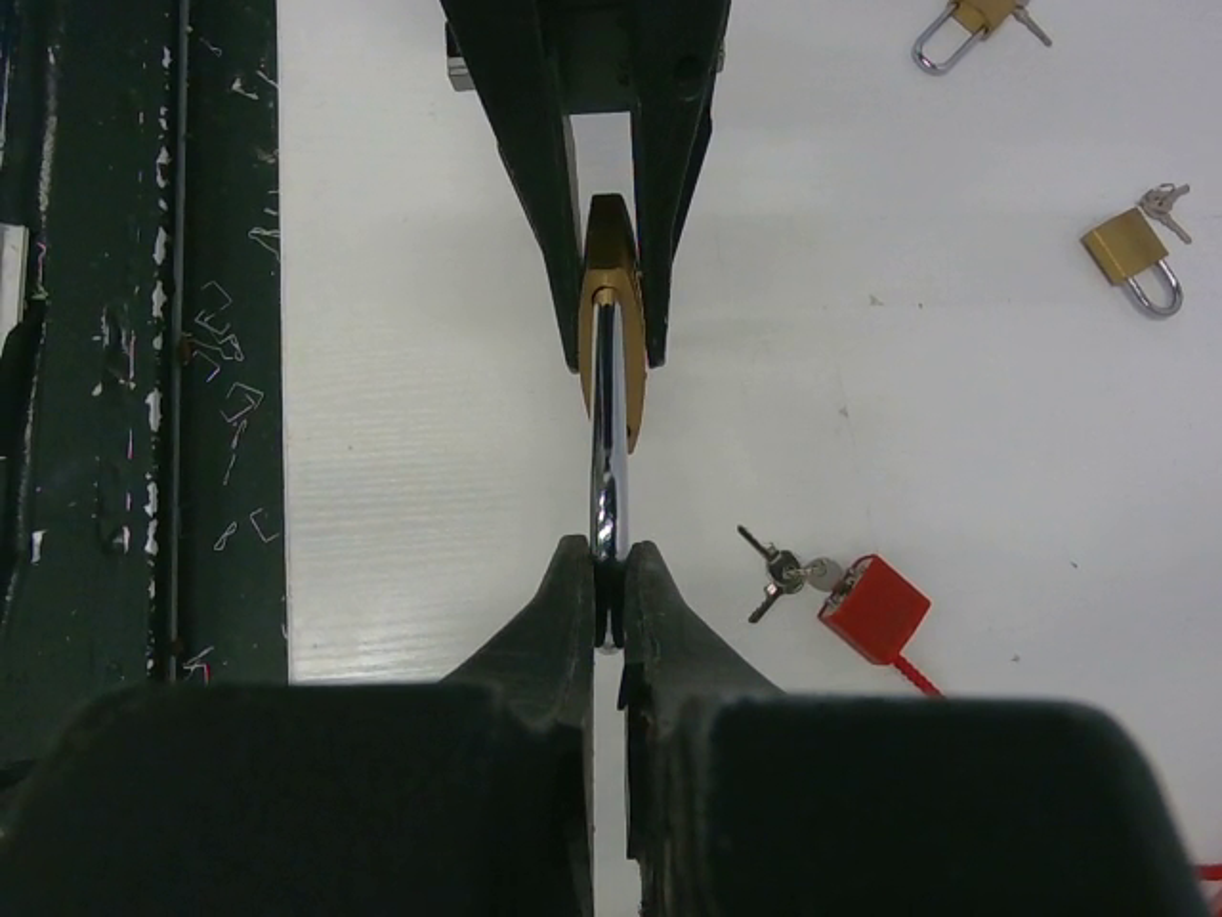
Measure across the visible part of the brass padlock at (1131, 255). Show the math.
Real size ≈ 6.0 cm
Edge pixels: (1107, 220), (1171, 315)
Size in pixels = sqrt((1171 - 1107)^2 + (315 - 220)^2) = 115 px
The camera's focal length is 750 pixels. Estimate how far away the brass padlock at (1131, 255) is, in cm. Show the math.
Distance from the camera = focal length * real size / size in pixels = 750 * 6.0 / 115 = 39.1 cm
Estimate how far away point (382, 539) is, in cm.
28.5
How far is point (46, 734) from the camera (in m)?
0.25
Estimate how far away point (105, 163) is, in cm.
30.4
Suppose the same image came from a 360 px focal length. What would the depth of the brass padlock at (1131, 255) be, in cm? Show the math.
Distance from the camera = focal length * real size / size in pixels = 360 * 6.0 / 115 = 18.8 cm
